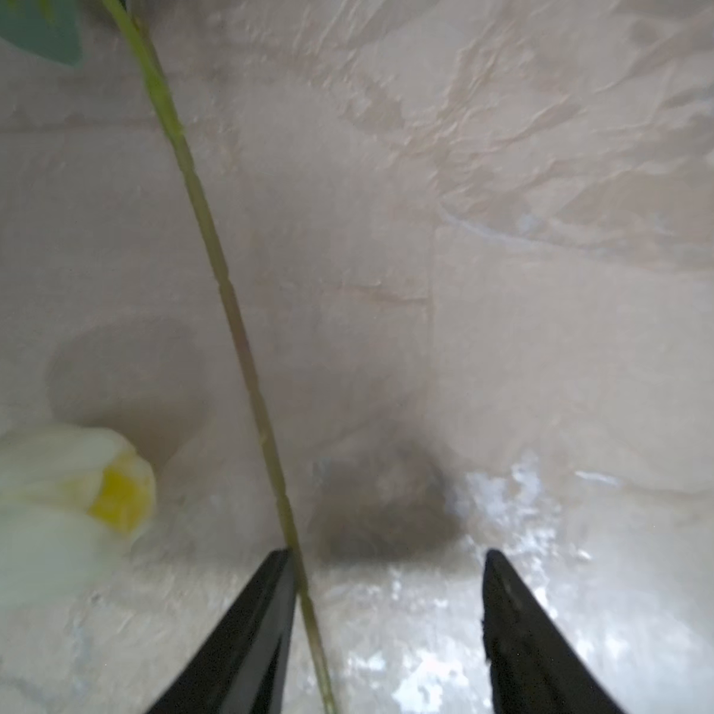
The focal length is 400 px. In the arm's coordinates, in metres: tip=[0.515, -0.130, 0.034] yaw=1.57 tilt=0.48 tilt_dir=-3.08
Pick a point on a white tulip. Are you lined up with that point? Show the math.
White tulip: pixel (44, 507)
Where the gripper would land: (383, 547)
Error right in the image ≈ -0.064 m
Error up in the image ≈ 0.022 m
Image right, in the arm's axes = (cos(yaw), sin(yaw)) = (cos(1.57), sin(1.57)) = (0.001, 1.000)
Image up, in the arm's axes = (-sin(yaw), cos(yaw)) = (-1.000, 0.001)
Move = error right × image right + error up × image up = -0.064 × (0.001, 1.000) + 0.022 × (-1.000, 0.001) = (-0.022, -0.064) m
Goal = tip + move = (0.515, -0.130) + (-0.022, -0.064) = (0.493, -0.194) m
Length of the move = √((-0.022)² + (-0.064)²) = 0.068 m
Lined up (within 0.02 m)? 0.068 ≥ 0.02, so no
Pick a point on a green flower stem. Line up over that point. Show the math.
Green flower stem: pixel (139, 40)
Where the gripper would land: (383, 547)
Error right in the image ≈ -0.063 m
Error up in the image ≈ 0.127 m
Image right, in the arm's axes = (cos(yaw), sin(yaw)) = (cos(1.57), sin(1.57)) = (0.001, 1.000)
Image up, in the arm's axes = (-sin(yaw), cos(yaw)) = (-1.000, 0.001)
Move = error right × image right + error up × image up = -0.063 × (0.001, 1.000) + 0.127 × (-1.000, 0.001) = (-0.127, -0.063) m
Goal = tip + move = (0.515, -0.130) + (-0.127, -0.063) = (0.388, -0.193) m
Length of the move = √((-0.127)² + (-0.063)²) = 0.142 m
Already lined up (within 0.02 m)? 0.142 ≥ 0.02, so no
